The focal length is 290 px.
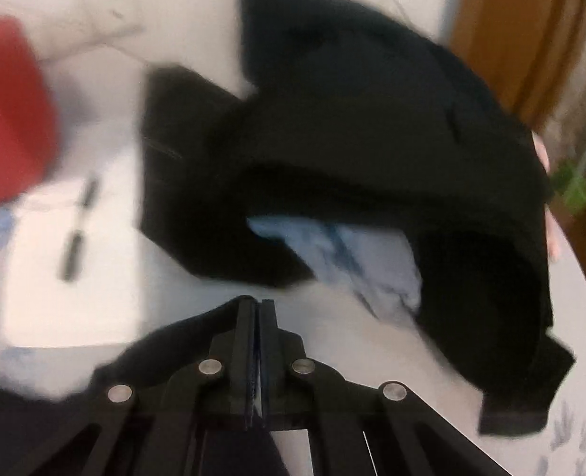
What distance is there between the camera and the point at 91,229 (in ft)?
0.769

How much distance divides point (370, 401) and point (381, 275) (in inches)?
4.36

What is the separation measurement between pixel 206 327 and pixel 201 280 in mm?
40

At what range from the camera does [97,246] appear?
0.744 ft

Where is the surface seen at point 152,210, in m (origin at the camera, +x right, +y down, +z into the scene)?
(-0.106, -0.021, 0.204)

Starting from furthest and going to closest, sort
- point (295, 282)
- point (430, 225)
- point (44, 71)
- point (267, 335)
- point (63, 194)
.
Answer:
point (44, 71)
point (63, 194)
point (295, 282)
point (430, 225)
point (267, 335)

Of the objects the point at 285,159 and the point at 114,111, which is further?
the point at 114,111

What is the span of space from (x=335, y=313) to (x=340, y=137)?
0.441 ft

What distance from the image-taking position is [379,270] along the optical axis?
6.72 inches

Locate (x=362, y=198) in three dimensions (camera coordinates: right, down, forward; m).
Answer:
(0.032, -0.018, 0.133)

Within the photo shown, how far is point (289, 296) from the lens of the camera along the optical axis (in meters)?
0.222

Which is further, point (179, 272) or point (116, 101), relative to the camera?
point (116, 101)

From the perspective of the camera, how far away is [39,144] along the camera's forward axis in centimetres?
22.9

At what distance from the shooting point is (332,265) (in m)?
0.204

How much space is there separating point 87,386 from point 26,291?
0.118 m

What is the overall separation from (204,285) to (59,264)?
149 mm

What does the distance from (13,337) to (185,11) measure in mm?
489

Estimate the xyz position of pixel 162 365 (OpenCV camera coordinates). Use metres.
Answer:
(-0.091, 0.093, 0.182)

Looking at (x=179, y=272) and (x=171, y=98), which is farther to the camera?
(x=171, y=98)

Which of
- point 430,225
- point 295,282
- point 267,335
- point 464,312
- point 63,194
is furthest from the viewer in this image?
point 63,194

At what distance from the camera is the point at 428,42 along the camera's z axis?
0.211 meters

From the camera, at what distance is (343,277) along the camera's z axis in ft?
0.671

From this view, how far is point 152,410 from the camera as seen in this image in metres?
0.060
